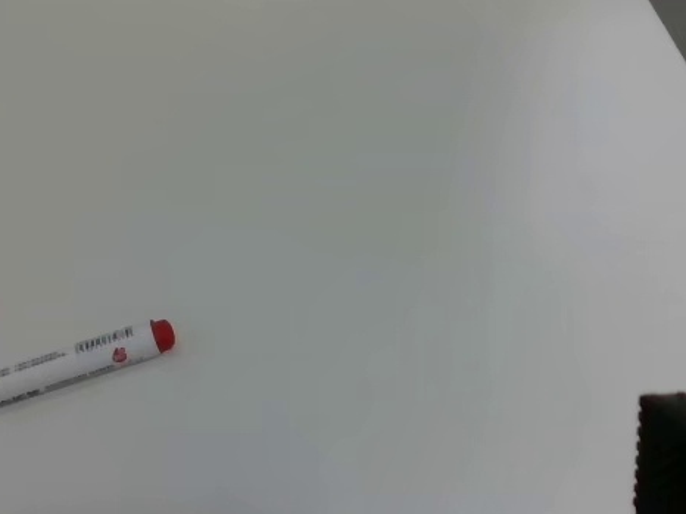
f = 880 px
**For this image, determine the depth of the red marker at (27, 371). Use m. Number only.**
0.393

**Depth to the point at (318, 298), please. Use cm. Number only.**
42.5

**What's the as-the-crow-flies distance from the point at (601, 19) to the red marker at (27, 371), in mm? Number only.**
387

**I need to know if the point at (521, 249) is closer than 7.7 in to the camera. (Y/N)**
N.

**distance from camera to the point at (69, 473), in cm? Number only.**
37.4

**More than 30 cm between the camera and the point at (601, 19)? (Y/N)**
Y.

